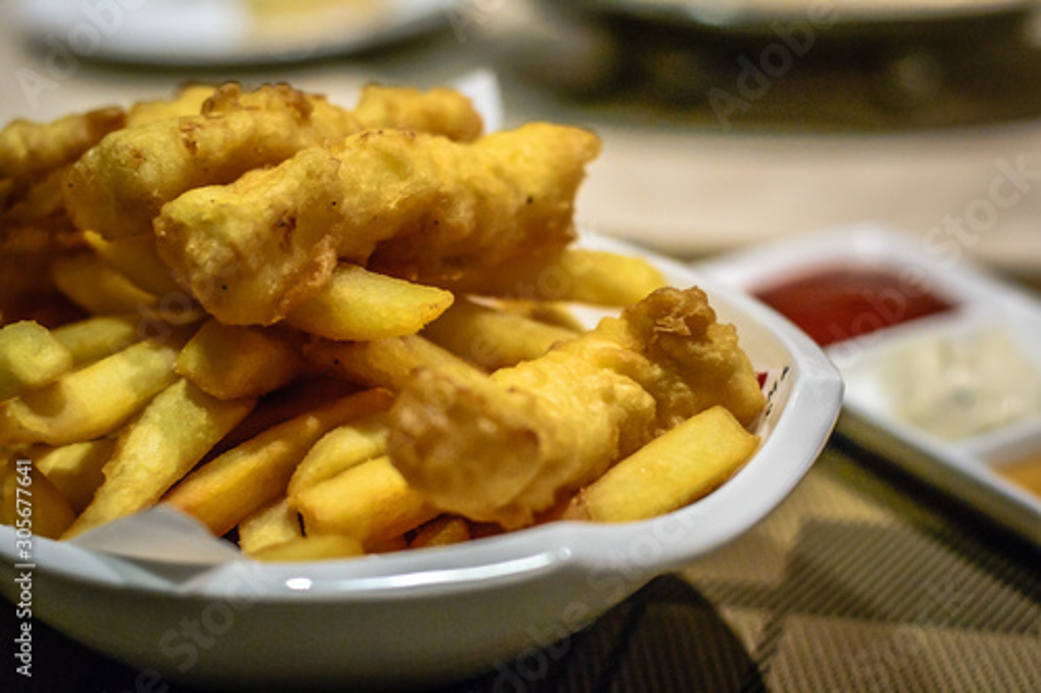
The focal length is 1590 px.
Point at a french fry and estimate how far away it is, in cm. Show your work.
Position in the image: (261, 465)
Edge pixels: (188, 512), (379, 390)
Apparent span = √((379 - 188)² + (512 - 390)²) = 227 px
Real span ≈ 4.4 cm
Depth = focal length · real span / apparent span = 1590 · 4.4 / 227 = 30.8 cm
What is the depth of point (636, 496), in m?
0.30
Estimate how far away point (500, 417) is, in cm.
28.2
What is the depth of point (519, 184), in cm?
35.1
